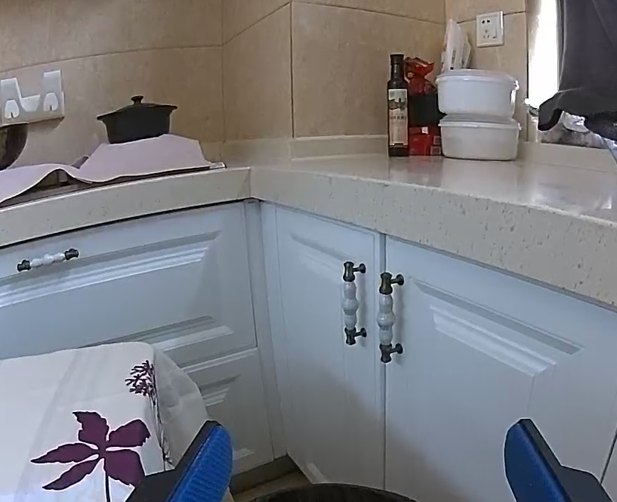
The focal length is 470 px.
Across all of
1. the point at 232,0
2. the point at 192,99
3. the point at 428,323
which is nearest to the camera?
the point at 428,323

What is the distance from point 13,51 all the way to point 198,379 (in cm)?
105.3

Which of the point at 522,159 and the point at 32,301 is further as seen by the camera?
the point at 522,159

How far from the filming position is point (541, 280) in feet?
1.100

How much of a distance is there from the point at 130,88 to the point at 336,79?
0.632 metres

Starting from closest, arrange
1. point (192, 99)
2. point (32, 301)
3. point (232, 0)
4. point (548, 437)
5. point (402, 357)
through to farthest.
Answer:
point (548, 437), point (402, 357), point (32, 301), point (232, 0), point (192, 99)

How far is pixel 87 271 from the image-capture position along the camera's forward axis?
0.775 m

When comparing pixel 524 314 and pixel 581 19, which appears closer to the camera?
pixel 524 314

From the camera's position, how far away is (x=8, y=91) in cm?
100.2

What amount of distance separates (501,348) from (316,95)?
738mm

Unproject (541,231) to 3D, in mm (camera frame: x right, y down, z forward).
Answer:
(179, -19, 329)

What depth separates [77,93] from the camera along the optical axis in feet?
3.821

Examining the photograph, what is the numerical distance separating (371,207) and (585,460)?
35.7 cm

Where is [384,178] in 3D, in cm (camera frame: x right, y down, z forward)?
(8.6, -8.6, 53.5)

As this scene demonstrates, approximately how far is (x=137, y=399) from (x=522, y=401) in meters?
0.382

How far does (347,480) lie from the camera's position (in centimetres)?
79.2

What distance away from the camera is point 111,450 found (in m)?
0.345

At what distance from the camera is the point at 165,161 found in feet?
3.005

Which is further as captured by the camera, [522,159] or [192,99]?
[192,99]

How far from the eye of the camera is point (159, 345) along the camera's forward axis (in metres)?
0.870

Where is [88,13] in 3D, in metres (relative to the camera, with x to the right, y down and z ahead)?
(-0.652, -0.700, 1.121)

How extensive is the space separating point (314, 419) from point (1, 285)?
0.648 meters

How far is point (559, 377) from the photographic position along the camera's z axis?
0.360 meters
